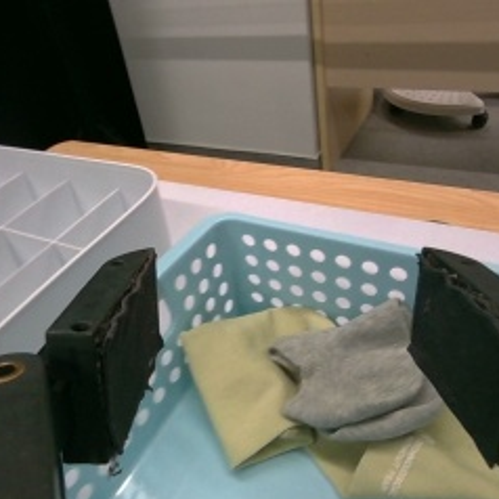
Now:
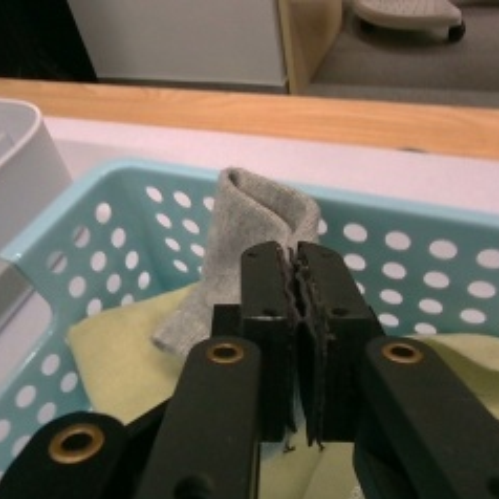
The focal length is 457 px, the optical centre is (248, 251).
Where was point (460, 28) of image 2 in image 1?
[483, 116]
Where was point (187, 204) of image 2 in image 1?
[273, 249]
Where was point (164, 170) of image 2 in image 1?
[261, 223]
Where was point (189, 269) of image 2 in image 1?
[264, 299]
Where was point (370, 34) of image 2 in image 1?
[398, 117]
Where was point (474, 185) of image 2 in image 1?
[488, 252]
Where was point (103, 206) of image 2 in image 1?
[212, 246]
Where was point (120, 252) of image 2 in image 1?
[217, 281]
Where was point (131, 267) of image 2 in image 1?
[222, 293]
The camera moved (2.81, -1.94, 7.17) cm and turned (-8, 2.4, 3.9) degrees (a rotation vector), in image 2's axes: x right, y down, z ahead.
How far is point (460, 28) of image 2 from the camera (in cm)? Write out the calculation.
Match in image 1: (483, 116)
Lens distortion: small
Corrected for the turn = (483, 116) rotated by (8, -2.4, -3.9) degrees = (459, 31)
Disparity in y = 31 − 28 = 3 px, too small to triangulate
Depth by eye ≈ 157.5 cm
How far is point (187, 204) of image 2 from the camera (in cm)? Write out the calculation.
Match in image 1: (273, 249)
Lens distortion: small
Corrected for the turn = (273, 249) rotated by (8, -2.4, -3.9) degrees = (252, 184)
Disparity in x = 252 − 187 = 65 px
Pixels from centre = 252 − 248 = 4 px
Depth = (focal length × move right − pixels from centre × move ahead) ÷ disparity = (457 × 2.81 − 4 × 7.17) ÷ 65 = (1284.17 − 28.68) ÷ 65 = 1255.49 ÷ 65 = 19.3 cm
